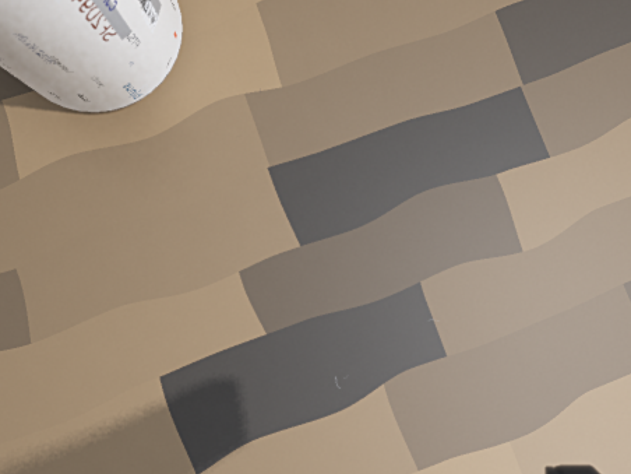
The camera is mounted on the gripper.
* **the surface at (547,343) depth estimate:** 205 millimetres.
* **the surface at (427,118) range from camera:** 211 millimetres.
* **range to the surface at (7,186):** 204 millimetres.
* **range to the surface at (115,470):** 198 millimetres.
